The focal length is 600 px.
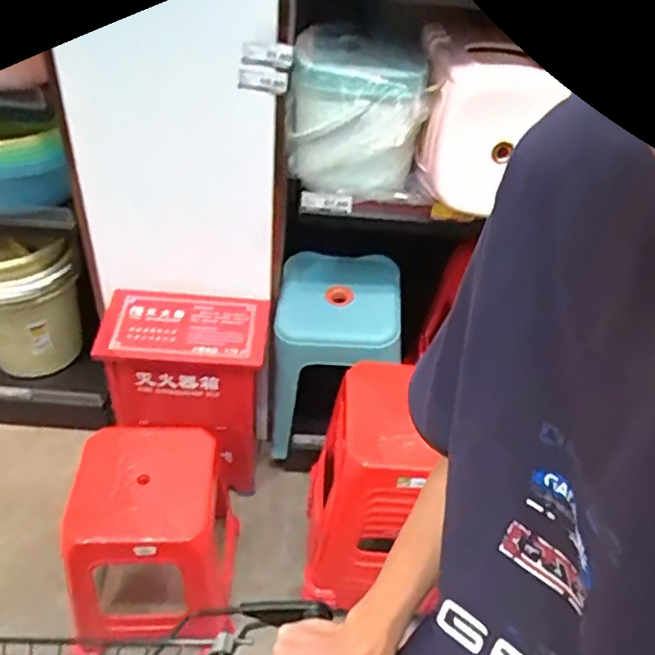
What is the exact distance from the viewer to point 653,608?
0.253 m

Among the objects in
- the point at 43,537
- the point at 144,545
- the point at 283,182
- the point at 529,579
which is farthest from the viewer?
the point at 43,537

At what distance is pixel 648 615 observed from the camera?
0.257m

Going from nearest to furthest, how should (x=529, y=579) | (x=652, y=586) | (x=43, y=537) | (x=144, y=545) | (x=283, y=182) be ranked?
(x=652, y=586)
(x=529, y=579)
(x=144, y=545)
(x=283, y=182)
(x=43, y=537)

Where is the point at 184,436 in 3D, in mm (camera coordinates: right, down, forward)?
(-319, 243, 1333)

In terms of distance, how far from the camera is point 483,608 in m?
0.374

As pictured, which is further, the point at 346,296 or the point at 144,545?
the point at 346,296

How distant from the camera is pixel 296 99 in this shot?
116.0 cm

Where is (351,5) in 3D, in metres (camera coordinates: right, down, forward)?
(0.052, -0.692, 1.285)

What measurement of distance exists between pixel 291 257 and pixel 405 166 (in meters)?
0.412

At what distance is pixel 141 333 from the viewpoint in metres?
1.386

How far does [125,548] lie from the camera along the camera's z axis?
1.176 m

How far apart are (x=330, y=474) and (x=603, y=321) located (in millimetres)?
1253

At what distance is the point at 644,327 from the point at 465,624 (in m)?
0.241

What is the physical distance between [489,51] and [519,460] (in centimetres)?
103.6

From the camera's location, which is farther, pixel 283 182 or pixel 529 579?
pixel 283 182

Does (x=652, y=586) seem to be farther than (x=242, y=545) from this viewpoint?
No

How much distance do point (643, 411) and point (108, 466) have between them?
118.9 cm

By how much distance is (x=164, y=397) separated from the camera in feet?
4.806

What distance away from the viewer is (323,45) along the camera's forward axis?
118.8cm

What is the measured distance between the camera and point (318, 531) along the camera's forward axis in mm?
1363

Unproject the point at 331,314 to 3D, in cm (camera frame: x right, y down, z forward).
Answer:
(1.1, -3.4, 151.2)

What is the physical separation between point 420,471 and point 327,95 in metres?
0.728
